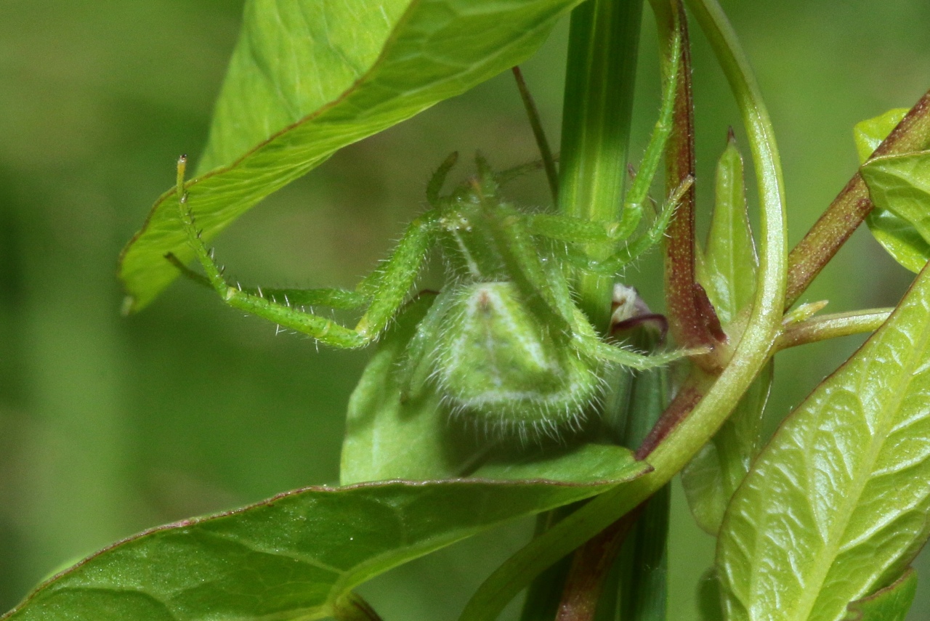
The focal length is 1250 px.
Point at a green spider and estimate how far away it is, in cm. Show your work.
Location: (480, 306)
Opposite edges: (171, 258), (681, 354)
Size in pixels = √((681 − 171)² + (354 − 258)²) = 519 px
Physical size ≈ 1.7 cm
Distance from the camera = focal length × physical size ÷ size in pixels = 1250 × 1.7 ÷ 519 = 4.1 cm
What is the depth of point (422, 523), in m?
0.034
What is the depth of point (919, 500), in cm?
3.5
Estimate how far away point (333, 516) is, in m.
0.034
